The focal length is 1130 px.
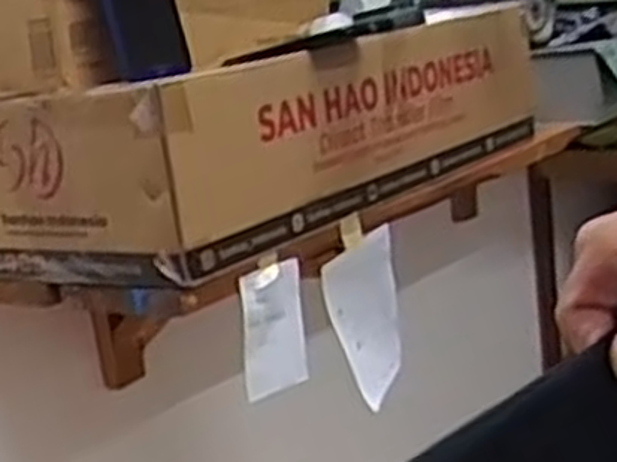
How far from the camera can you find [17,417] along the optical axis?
1.304 meters

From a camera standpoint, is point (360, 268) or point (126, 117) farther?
point (360, 268)

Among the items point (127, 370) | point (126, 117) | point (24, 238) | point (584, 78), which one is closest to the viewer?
point (126, 117)

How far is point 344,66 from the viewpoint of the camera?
39.18 inches

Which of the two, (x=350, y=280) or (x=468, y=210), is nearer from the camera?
(x=350, y=280)

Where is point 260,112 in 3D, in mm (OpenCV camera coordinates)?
(-39, -95, 912)

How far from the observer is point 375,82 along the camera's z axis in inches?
40.76

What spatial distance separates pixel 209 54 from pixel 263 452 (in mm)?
431

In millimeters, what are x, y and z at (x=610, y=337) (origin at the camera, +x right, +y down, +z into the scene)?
(89, 32, 345)

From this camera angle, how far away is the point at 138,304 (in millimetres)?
875

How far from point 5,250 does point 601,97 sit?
0.735 meters

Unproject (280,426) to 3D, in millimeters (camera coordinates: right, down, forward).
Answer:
(-30, 206, 1188)

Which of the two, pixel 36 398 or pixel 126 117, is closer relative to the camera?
pixel 126 117

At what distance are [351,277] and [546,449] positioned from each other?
0.738 metres

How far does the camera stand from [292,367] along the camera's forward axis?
955mm

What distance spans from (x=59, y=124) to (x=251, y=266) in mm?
192

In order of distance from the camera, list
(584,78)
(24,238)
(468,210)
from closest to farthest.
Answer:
(24,238), (584,78), (468,210)

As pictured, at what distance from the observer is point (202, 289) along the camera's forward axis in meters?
0.859

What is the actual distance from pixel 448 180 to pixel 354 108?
166mm

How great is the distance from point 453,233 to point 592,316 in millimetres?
1480

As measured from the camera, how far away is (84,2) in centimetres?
89.3

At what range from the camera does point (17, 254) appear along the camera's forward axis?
944 mm

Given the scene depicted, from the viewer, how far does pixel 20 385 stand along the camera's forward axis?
51.06 inches
